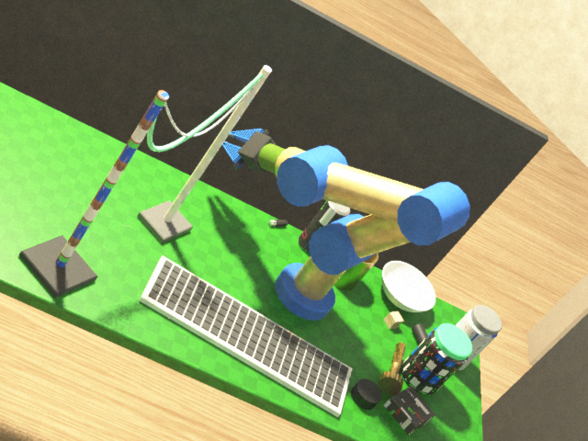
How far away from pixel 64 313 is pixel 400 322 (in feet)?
2.47

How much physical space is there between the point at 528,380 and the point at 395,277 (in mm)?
435

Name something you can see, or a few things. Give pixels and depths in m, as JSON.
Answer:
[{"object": "jar", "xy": [436, 358], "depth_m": 2.483}, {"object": "keyboard", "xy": [247, 335], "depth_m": 2.376}]

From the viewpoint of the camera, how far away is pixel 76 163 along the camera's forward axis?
2.48m

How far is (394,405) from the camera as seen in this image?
2.45m

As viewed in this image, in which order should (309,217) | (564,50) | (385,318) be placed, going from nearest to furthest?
(385,318), (309,217), (564,50)

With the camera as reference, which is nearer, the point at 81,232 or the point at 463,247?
the point at 81,232

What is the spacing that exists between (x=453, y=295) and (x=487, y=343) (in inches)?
64.29

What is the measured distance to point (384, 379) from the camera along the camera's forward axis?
2.47 m

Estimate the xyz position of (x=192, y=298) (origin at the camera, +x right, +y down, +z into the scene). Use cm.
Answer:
(-19.1, 14.6, 237.2)

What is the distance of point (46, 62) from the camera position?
291.8cm

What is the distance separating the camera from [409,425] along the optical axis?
2.44m

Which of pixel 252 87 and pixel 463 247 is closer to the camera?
pixel 252 87

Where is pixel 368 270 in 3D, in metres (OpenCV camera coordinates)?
(0.156, 0.104, 2.629)

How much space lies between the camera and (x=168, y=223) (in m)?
2.48

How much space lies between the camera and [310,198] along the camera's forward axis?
2332mm

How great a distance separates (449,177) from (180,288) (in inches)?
35.98

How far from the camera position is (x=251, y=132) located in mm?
2530
